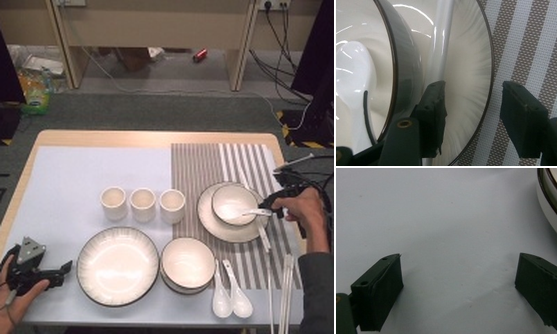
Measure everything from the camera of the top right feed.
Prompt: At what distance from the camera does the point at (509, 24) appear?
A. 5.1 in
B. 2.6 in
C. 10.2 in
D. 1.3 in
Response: A.

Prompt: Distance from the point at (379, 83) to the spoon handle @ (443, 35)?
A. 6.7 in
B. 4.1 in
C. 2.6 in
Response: C.

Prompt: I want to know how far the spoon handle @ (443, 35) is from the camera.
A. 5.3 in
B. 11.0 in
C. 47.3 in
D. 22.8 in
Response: A.

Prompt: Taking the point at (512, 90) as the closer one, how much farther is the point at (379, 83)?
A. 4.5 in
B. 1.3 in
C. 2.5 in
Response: C.

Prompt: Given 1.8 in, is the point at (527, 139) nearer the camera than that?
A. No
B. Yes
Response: A.

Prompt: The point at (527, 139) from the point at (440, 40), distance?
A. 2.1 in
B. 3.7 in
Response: B.

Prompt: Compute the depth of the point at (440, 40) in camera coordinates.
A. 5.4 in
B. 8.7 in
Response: A.

